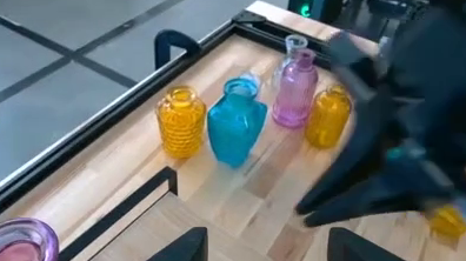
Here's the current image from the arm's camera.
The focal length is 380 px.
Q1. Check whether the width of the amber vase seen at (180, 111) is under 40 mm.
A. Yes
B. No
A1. B. No

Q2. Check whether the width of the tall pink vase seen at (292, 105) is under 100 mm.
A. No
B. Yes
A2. B. Yes

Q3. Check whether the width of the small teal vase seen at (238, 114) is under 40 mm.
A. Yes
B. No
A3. B. No

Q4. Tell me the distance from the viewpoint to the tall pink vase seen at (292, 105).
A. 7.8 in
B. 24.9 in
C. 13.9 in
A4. B. 24.9 in

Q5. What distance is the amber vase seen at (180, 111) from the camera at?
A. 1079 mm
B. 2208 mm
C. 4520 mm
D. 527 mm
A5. D. 527 mm

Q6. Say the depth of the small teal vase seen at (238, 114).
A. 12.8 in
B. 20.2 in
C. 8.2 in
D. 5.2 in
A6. B. 20.2 in

